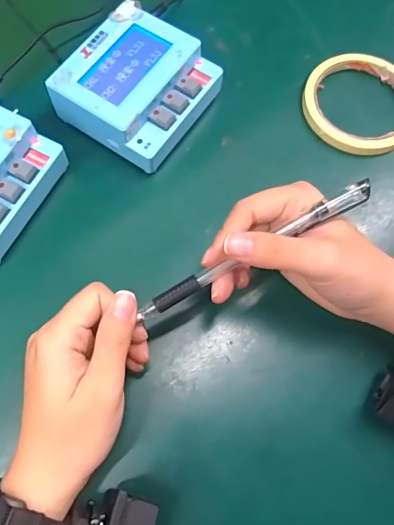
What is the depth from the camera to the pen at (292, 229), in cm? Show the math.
Opposite edges: (138, 314), (370, 187)
Actual size across the view ≈ 15.0 cm
Apparent size = √((370 − 138)² + (314 − 187)²) = 264 px
Focal length ≈ 460 px
Distance = focal length × actual size / apparent size = 460 × 15.0 / 264 = 26.1 cm
